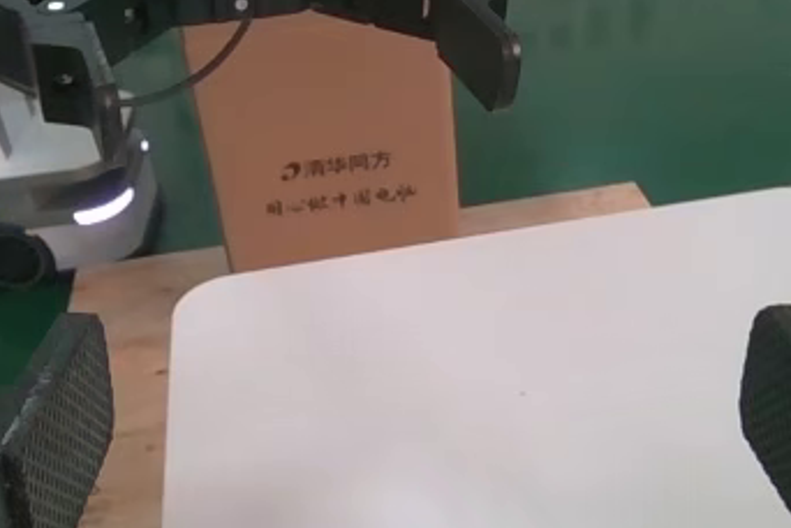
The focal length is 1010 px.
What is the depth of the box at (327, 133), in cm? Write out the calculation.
Real span ≈ 35.2 cm
Edge pixels: (206, 153), (451, 114)
Span in the image = √((451 - 206)² + (153 - 114)²) = 248 px
Depth = focal length × real span / span in the image = 1010 × 35.2 / 248 = 143.4 cm
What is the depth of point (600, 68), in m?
2.352
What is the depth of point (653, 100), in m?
2.219
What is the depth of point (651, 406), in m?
0.650
